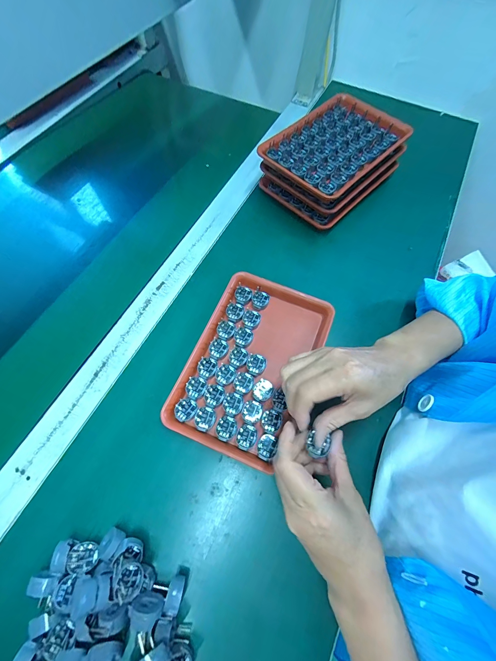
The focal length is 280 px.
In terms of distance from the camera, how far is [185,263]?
444 millimetres

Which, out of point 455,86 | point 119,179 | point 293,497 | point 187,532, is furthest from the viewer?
point 119,179

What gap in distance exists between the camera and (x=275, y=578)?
0.961ft

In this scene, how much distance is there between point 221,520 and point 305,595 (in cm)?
11.1

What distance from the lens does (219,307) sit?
0.39 metres

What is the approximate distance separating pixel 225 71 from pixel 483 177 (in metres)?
0.78

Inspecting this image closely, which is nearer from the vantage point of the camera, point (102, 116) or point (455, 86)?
point (455, 86)

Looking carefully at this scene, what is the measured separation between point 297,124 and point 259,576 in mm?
631

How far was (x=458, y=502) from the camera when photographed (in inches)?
8.68

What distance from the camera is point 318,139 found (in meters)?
0.46

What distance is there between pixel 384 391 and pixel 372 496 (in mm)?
143

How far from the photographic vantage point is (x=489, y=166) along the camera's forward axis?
74.6 centimetres

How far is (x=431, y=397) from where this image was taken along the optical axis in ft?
0.96

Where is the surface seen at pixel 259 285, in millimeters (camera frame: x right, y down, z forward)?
(18, -69, 421)

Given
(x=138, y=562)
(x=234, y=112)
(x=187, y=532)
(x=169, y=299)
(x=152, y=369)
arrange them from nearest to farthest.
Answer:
(x=138, y=562) < (x=187, y=532) < (x=152, y=369) < (x=169, y=299) < (x=234, y=112)

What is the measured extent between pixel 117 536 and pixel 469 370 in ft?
1.28

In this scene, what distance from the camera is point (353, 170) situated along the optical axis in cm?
44.0

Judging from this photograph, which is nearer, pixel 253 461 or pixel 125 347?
pixel 253 461

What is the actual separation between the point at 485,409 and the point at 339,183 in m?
0.36

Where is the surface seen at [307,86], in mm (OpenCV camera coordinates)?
(134, -546, 623)

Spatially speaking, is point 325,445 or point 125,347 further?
point 125,347

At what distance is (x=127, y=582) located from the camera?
25.8cm

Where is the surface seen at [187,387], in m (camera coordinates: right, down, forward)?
(-0.076, 0.073, 0.353)
